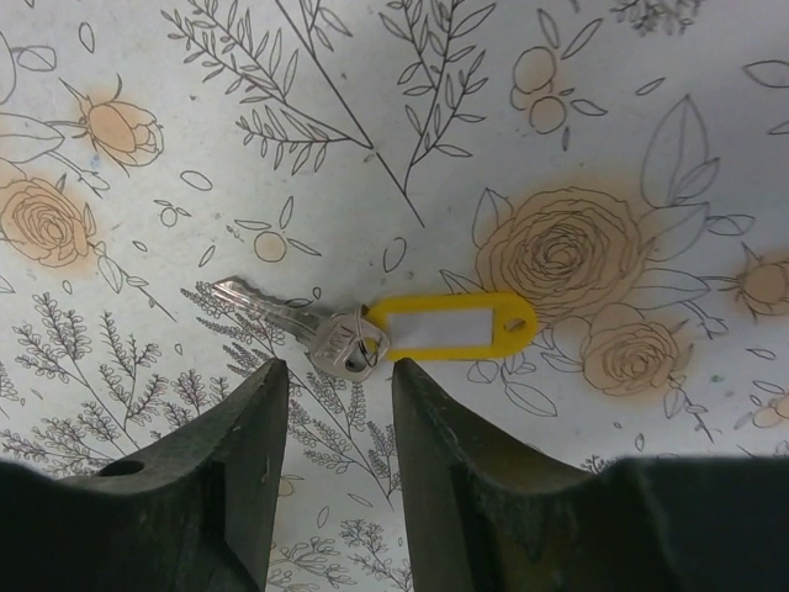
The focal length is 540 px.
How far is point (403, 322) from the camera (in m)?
0.154
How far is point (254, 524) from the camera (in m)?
0.093
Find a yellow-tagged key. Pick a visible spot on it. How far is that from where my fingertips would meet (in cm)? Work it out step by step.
Where the fingertips would meet: at (338, 367), depth ≈ 14.9 cm
Yellow-tagged key: at (450, 326), depth ≈ 15.3 cm
Forward = object depth − fingertip depth = 15.3 − 14.9 = 0.4 cm
Right of the fingertips ≈ 3.2 cm
Down from the fingertips ≈ -1.1 cm
Straight-line distance = √(forward² + right² + down²) = √(0.4² + 3.2² + (-1.1)²) = 3.4 cm
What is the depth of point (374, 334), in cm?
15.5
